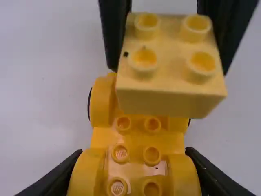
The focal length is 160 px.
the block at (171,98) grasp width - 0.033 metres.
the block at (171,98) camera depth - 0.052 metres.
